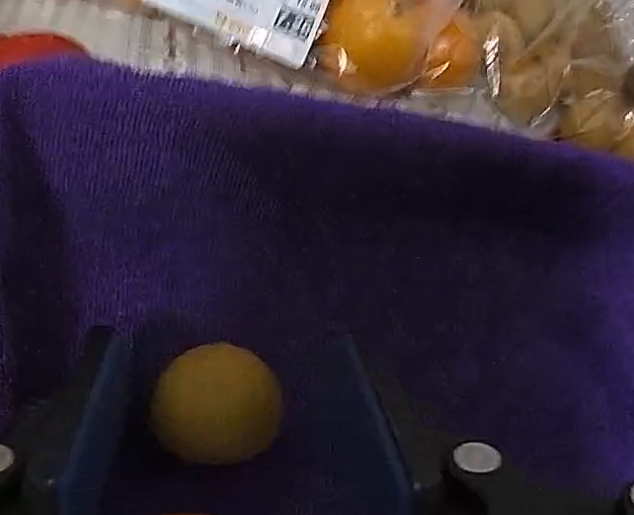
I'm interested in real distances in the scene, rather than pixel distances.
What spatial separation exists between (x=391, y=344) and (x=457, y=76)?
0.333 feet

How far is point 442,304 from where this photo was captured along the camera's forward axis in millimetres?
172

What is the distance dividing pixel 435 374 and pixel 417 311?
0.018m

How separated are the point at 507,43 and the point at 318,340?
0.135 meters

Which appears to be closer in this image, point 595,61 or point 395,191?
point 395,191

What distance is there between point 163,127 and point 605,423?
0.523 feet

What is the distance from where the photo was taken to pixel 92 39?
179mm

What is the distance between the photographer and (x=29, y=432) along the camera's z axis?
0.235 feet

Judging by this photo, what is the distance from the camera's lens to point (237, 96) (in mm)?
139

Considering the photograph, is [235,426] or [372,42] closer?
[235,426]

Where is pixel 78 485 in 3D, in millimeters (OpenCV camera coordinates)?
(-29, 30, 69)

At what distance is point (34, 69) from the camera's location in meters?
0.122

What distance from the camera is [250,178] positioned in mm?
147

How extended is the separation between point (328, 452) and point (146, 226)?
7.0 centimetres

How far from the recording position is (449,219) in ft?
0.570

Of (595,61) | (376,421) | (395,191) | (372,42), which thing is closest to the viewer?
(376,421)

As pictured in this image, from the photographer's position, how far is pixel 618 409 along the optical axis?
0.588ft

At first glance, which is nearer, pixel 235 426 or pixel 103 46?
pixel 235 426

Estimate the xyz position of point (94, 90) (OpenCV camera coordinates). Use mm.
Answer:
(-50, -37, 127)

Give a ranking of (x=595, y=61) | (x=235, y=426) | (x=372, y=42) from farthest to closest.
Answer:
(x=595, y=61) > (x=372, y=42) > (x=235, y=426)

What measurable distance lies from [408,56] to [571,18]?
7.7 cm

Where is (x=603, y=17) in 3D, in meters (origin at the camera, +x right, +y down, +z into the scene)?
(0.115, -0.088, 0.204)

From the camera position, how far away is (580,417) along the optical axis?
0.567ft
